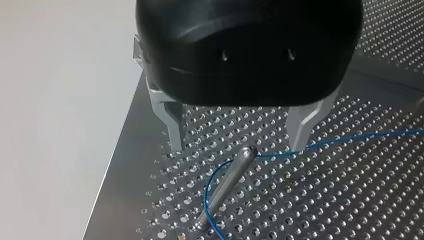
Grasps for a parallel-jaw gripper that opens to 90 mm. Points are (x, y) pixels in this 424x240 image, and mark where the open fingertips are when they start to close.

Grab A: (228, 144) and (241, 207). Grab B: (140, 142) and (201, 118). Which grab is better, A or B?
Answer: A

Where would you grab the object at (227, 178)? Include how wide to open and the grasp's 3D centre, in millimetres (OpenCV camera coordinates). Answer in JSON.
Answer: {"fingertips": [[208, 188], [261, 157]], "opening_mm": 52, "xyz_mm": [16, 32, 224]}

